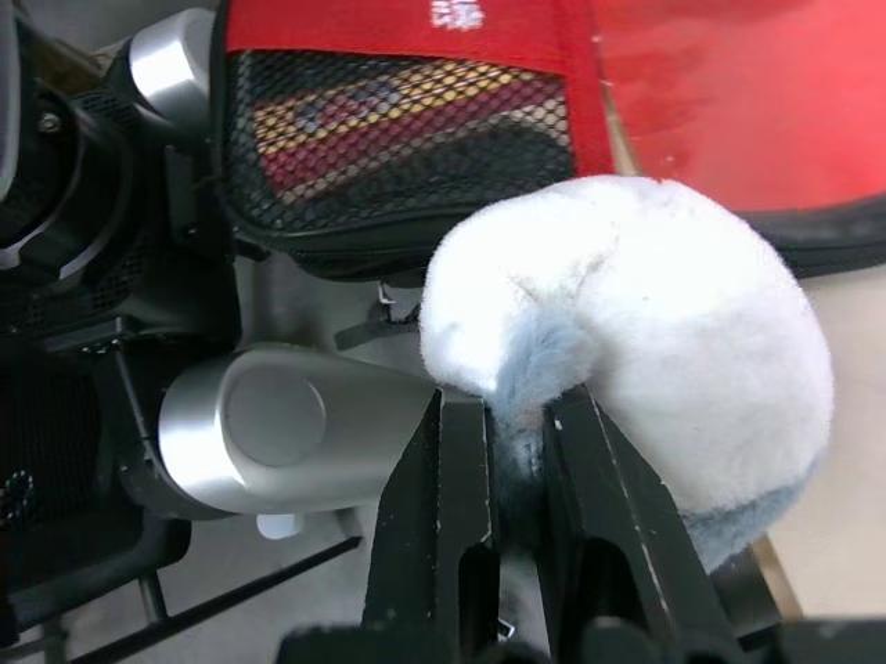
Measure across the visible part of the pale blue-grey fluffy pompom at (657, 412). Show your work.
True size ≈ 7.3 cm
Opposite edges: (543, 189), (729, 553)
Apparent size = √((729 - 543)² + (553 - 189)²) = 409 px
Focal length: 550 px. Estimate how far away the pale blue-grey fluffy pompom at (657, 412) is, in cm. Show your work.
Depth = focal length × true size / apparent size = 550 × 7.3 / 409 = 9.8 cm
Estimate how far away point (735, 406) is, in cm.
9.3
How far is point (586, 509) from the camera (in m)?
0.065
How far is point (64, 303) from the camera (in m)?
0.270
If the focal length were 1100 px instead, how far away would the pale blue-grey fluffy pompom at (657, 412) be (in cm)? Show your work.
Depth = focal length × true size / apparent size = 1100 × 7.3 / 409 = 19.6 cm
